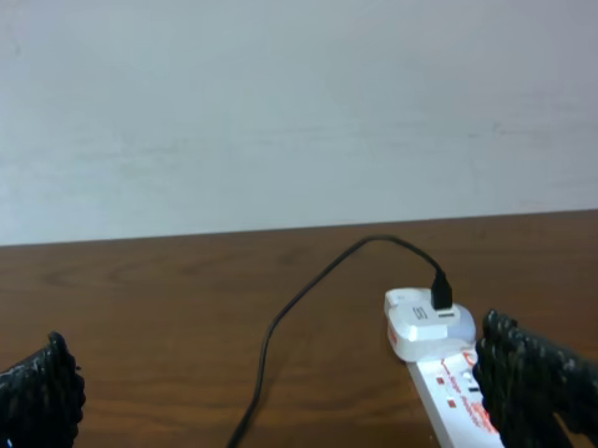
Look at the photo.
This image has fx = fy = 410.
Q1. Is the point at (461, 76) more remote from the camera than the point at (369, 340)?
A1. yes

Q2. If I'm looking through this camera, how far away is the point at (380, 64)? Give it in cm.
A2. 54.6 centimetres

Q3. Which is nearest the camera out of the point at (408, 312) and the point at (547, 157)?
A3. the point at (408, 312)

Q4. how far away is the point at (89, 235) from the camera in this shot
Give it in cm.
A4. 62.7 centimetres

